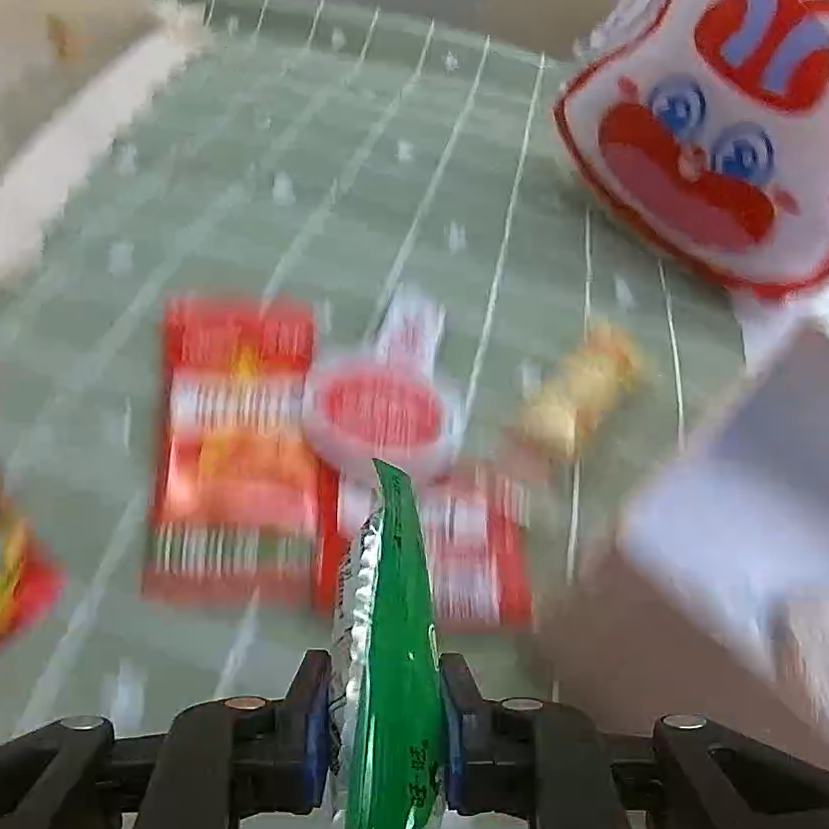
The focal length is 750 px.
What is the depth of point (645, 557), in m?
0.19
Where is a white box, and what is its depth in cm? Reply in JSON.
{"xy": [817, 479], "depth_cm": 31.9}
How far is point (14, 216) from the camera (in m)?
0.34
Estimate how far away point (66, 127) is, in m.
0.40
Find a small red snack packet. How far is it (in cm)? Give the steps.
Position in the image: (240, 474)
Opposite edges: (162, 445), (317, 457)
Span in the image = sqrt((317 - 162)**2 + (457 - 445)**2) = 155 px
Real span ~ 5.6 cm
Depth = focal length * real span / span in the image = 750 * 5.6 / 155 = 27.1 cm
